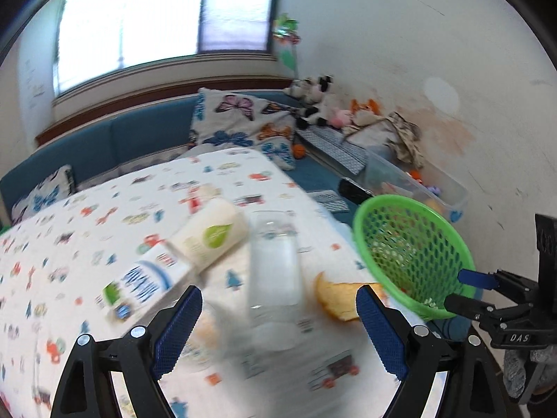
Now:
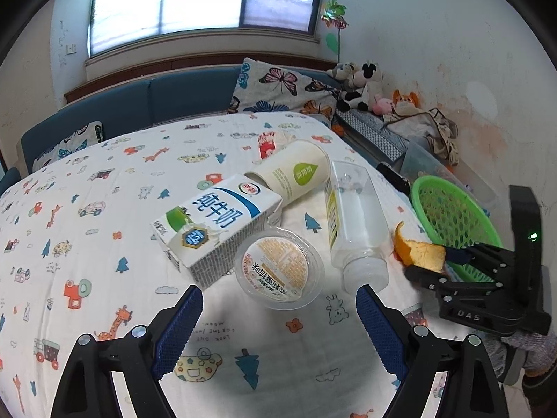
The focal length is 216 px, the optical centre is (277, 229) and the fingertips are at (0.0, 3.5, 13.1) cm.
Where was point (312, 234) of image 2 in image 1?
[231, 293]
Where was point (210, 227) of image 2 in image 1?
[133, 302]
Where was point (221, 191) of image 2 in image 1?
[144, 264]
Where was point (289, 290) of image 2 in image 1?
[203, 352]
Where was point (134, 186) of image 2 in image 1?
[89, 251]
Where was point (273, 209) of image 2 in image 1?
[185, 278]
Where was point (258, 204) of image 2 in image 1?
[171, 277]
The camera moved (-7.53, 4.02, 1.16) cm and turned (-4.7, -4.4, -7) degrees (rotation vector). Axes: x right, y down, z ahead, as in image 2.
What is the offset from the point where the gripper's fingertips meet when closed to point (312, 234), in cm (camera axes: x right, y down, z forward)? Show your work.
Same point in image 1: (231, 293)
Lens distortion: small
Corrected for the turn = (231, 293) rotated by (4.7, 4.4, 7) degrees = (243, 269)
Disparity in x = 243 − 312 = -69 px
Pixels from centre = 243 − 277 = -34 px
Depth = (focal length × move right − pixels from centre × move ahead) / disparity = (216 × (-7.53) − (-34) × 1.16) / (-69) = (-1626.48 − (-39.44)) / (-69) = -1587.04 / (-69) = 23.0 cm
Right of the camera = (x − centre x) × depth / focal length = (312 − 277) × 23.0 / 216 = 3.7 cm
Down from the camera = (y − centre y) × depth / focal length = (234 − 229) × 23.0 / 216 = 0.5 cm
Offset = (right, down, depth) − fingertips = (3.7, 0.5, 23.0) − (0.0, 3.5, 13.1) = (3.7, -3.0, 9.9) cm
Between the fingers? no
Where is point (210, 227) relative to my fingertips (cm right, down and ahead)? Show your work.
Same point in image 1: (133, 302)
Lens distortion: too large to triangulate
Depth ≈ 16.4 cm
Right of the camera ≈ -5.3 cm
Down from the camera ≈ -0.2 cm
Offset = (right, down, depth) − fingertips = (-5.3, -0.2, 16.4) − (0.0, 3.5, 13.1) = (-5.3, -3.7, 3.3) cm
Between the fingers? no
